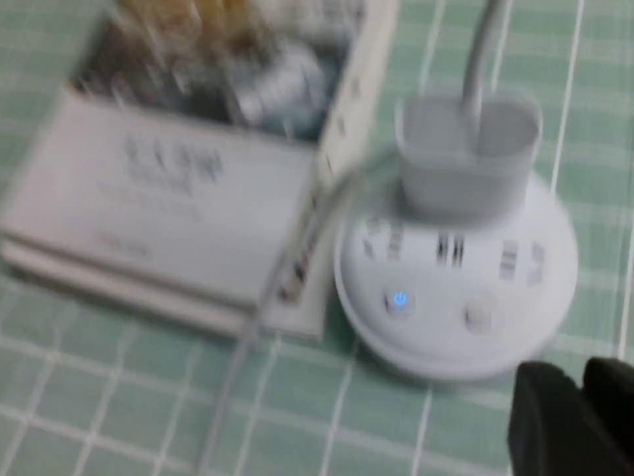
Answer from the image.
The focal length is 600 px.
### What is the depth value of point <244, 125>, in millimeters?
approximately 396 millimeters

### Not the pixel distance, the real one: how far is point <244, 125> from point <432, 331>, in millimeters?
approximately 182 millimeters

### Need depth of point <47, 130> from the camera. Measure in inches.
approximately 16.6 inches

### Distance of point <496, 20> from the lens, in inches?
approximately 9.9 inches

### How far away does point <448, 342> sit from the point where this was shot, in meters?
approximately 0.316 meters

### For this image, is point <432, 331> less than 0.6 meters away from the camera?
yes

